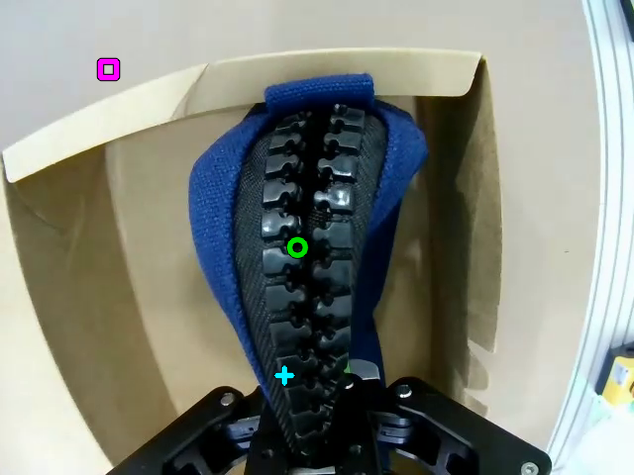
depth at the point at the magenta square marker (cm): 16.6
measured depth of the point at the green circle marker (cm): 7.3
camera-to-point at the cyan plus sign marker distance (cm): 7.5
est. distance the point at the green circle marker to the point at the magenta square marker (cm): 18.0
